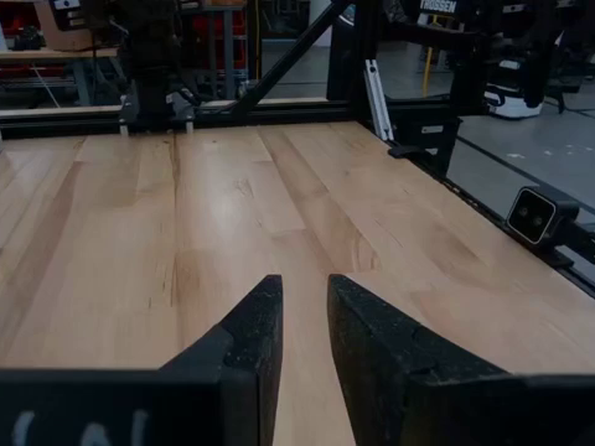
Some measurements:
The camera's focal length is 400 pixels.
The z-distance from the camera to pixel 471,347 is 28.9 centimetres.
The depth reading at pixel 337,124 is 75.3 centimetres.
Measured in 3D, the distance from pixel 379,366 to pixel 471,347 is 25.2 centimetres.
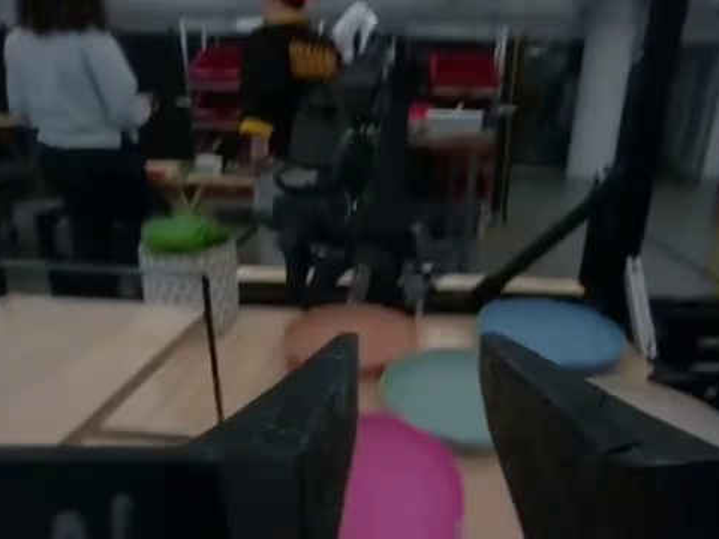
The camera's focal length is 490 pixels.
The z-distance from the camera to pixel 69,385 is 31.9 centimetres.
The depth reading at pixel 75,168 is 216.1 centimetres.
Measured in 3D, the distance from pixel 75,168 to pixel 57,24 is 57.6 centimetres.
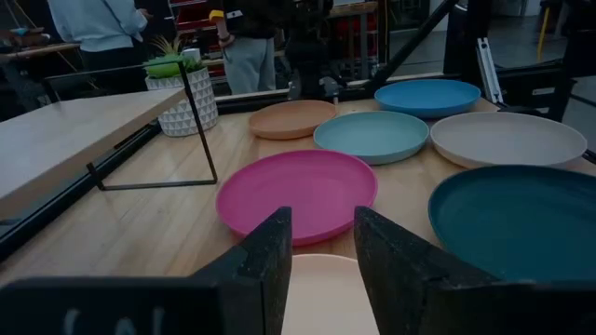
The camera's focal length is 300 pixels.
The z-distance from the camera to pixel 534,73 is 67.7 centimetres.
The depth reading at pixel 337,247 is 30.4 centimetres.
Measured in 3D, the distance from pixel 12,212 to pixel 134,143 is 48.0 centimetres.
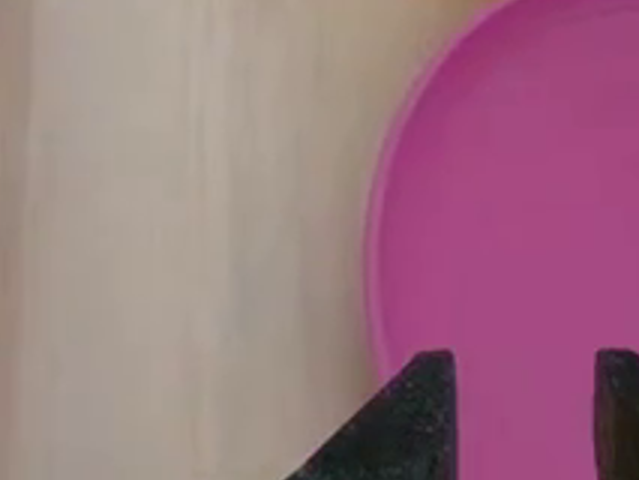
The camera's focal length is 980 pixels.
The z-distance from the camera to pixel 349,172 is 23.5 centimetres.
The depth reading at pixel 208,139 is 23.2 centimetres.
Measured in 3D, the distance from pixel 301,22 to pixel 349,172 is 4.4 centimetres.
